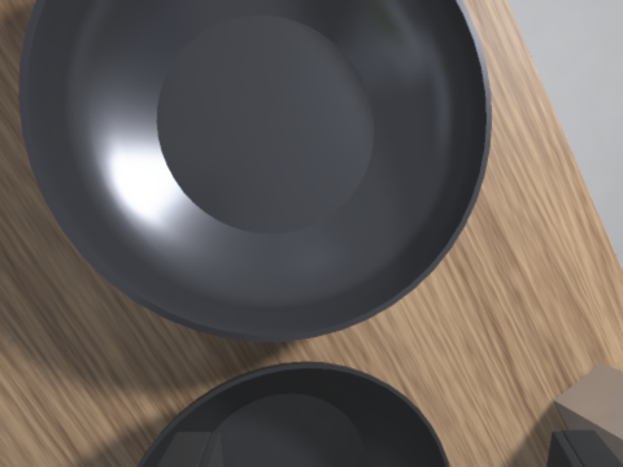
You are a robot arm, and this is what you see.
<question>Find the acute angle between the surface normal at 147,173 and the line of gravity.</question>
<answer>23°</answer>
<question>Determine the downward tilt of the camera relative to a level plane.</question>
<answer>78°</answer>
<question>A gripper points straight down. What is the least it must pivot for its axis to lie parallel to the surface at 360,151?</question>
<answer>90°</answer>
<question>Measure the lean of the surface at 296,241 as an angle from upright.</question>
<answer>67°</answer>
